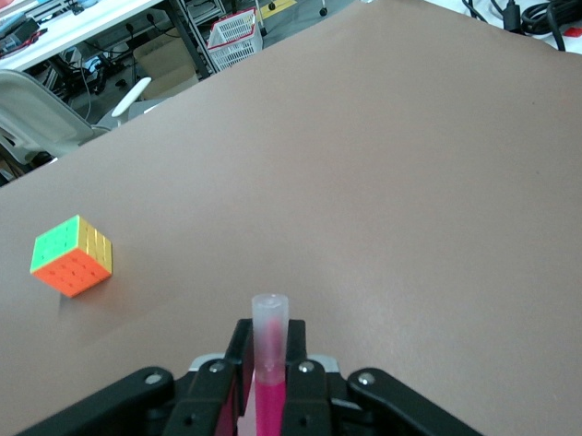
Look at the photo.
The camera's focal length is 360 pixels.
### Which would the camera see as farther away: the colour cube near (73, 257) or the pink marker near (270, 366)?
colour cube

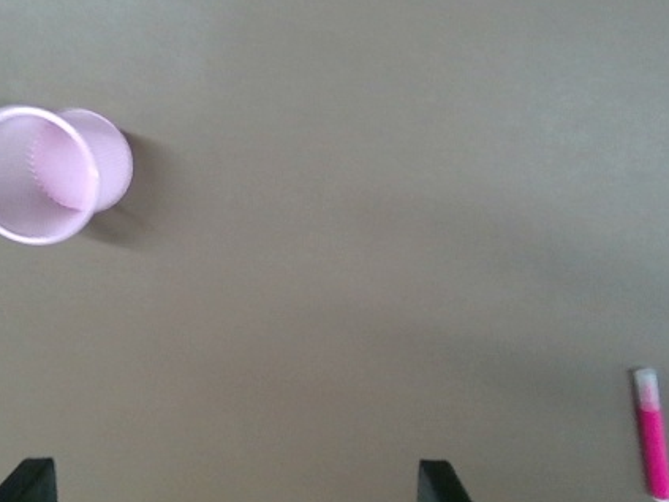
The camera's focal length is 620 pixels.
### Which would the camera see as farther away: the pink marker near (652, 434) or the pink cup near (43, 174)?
pink marker

